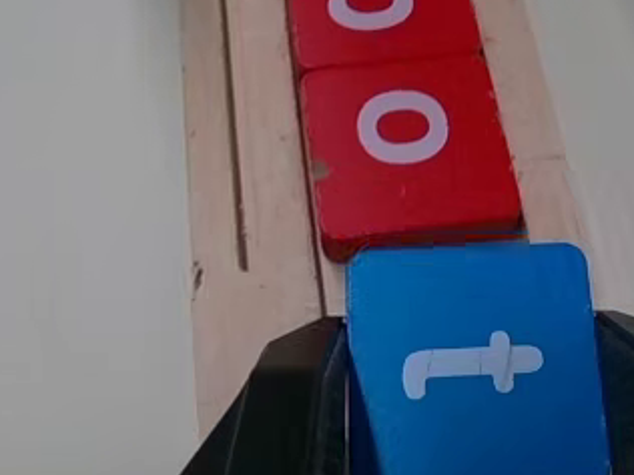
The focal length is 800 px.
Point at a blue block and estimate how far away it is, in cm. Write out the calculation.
Pixel: (470, 337)
Edges: (354, 376), (596, 364)
Size in the image = √((596 − 354)² + (376 − 364)²) = 242 px
Physical size ≈ 2.9 cm
Distance = focal length × physical size ÷ size in the image = 800 × 2.9 ÷ 242 = 9.6 cm
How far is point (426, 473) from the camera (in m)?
0.092
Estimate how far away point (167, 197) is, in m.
0.139
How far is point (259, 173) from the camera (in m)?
0.132
